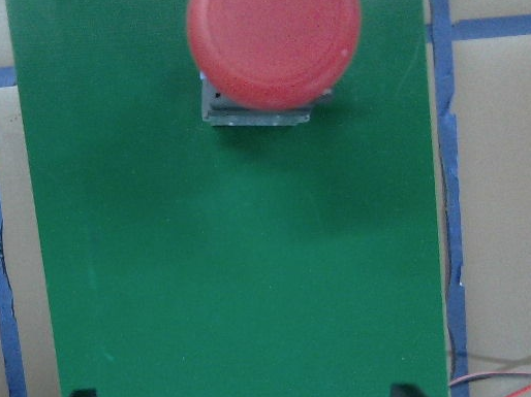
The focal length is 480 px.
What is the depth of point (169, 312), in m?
0.182
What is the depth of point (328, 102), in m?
0.175
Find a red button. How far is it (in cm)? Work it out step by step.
Position in the image: (273, 39)
Endpoints: (189, 43), (355, 43)
Span in the image = 355 − 189 = 166 px
Physical span ≈ 4.2 cm
Depth = focal length × physical span / span in the image = 480 × 4.2 / 166 = 12.1 cm
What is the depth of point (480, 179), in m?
0.247
